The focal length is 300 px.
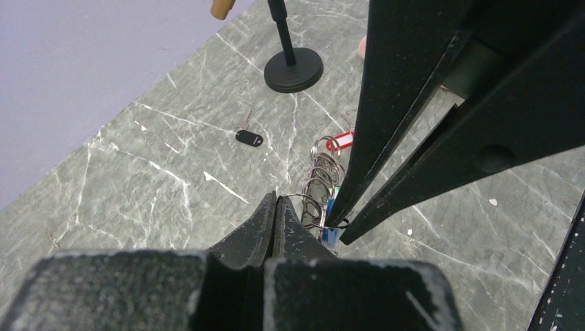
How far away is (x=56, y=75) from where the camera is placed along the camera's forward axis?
49.6 cm

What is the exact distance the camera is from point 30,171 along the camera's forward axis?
0.53m

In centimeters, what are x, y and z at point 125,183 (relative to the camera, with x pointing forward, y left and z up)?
(49.1, 27.5, -2.6)

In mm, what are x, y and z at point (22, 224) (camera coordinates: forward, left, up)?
(488, 446, -95)

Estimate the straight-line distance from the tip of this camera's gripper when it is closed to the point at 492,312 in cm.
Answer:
28.4

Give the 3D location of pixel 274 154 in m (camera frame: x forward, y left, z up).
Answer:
(0.460, 0.027, 0.020)

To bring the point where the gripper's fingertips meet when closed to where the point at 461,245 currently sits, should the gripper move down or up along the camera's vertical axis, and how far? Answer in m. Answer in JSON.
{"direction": "down", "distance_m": 0.071}

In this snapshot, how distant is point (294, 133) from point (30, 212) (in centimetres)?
46.6

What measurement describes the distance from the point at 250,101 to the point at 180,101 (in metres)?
0.15

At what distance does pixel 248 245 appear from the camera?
8.5 centimetres

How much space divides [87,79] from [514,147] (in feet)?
2.12

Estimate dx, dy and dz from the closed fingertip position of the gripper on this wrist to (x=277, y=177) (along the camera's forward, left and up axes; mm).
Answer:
(286, 14, 3)

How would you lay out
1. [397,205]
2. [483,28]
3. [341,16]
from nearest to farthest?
[483,28], [397,205], [341,16]

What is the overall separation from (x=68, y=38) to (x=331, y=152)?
469 millimetres

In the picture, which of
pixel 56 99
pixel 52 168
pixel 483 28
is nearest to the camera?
pixel 483 28

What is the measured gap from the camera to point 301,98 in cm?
51.3

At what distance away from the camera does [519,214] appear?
13.39 inches

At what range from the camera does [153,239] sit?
1.383 ft

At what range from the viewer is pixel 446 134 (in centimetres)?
7.4

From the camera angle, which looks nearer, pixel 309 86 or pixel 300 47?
pixel 309 86

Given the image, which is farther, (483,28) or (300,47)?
(300,47)

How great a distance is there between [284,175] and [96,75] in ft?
1.33

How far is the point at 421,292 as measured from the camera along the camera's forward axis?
0.03m

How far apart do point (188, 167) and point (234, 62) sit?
255 mm

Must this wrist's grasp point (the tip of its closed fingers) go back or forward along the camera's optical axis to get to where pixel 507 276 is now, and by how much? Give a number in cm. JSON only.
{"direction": "forward", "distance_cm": 16.0}

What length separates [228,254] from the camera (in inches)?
3.06

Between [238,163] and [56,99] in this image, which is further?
[56,99]
